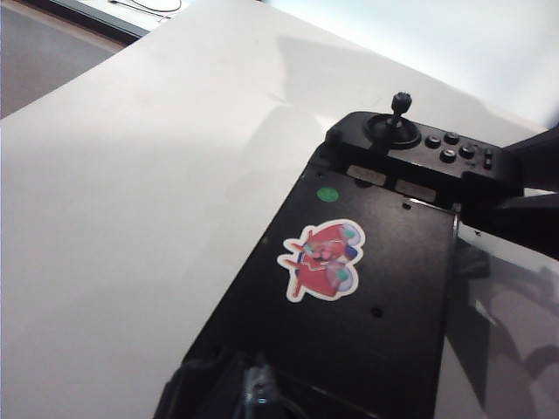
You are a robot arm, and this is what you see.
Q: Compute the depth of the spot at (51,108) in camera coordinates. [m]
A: 0.229 m
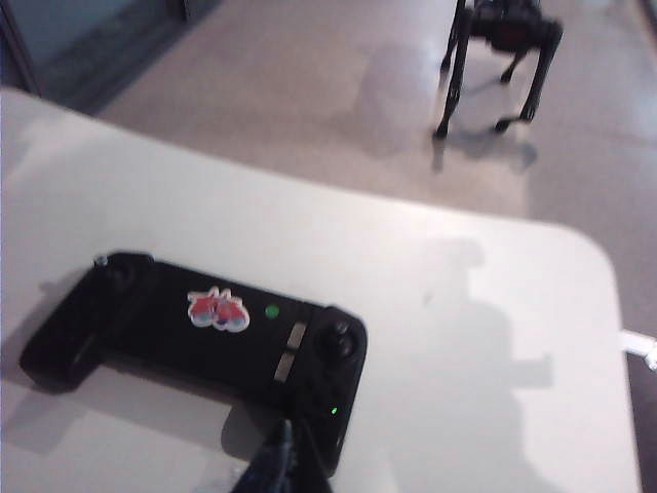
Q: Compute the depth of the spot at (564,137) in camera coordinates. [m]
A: 1.787 m
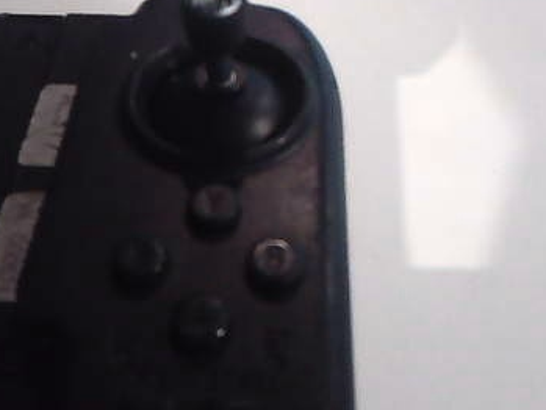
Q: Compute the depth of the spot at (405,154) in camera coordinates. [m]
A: 0.157 m
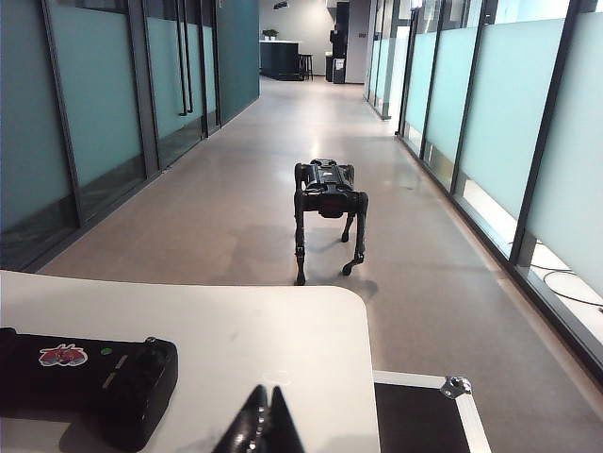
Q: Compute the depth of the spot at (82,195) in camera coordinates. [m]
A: 2.358 m
